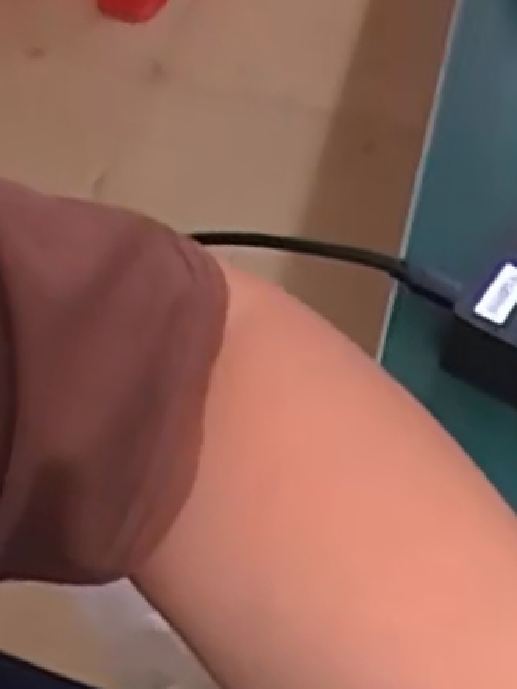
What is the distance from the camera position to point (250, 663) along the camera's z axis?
311mm

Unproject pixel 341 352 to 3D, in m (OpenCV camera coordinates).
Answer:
(0.024, 0.002, 0.334)

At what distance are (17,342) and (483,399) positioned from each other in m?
0.188

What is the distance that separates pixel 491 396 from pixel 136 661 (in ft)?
1.294

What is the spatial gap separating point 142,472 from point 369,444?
0.200ft

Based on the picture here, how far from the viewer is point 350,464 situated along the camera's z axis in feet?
0.999

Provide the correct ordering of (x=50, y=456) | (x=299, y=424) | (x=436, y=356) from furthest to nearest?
(x=436, y=356), (x=299, y=424), (x=50, y=456)

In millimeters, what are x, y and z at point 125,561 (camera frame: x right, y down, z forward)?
(-35, 58, 322)

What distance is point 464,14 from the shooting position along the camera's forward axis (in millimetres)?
635

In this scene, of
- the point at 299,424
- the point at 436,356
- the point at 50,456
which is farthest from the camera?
the point at 436,356

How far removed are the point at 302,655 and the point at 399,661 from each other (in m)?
0.031

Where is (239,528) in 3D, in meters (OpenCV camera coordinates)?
(-0.004, 0.047, 0.306)

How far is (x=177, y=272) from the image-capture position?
1.070 ft

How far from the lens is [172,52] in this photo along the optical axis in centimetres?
166.0

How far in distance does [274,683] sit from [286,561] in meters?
0.035

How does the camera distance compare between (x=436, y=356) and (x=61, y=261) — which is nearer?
(x=61, y=261)

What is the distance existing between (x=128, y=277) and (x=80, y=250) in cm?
1.5

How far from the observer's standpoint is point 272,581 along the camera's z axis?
29.6 centimetres

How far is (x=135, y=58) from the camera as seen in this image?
5.427ft

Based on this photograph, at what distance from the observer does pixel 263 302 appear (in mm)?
346

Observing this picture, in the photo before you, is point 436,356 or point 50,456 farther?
point 436,356

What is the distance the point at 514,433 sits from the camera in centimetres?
40.4
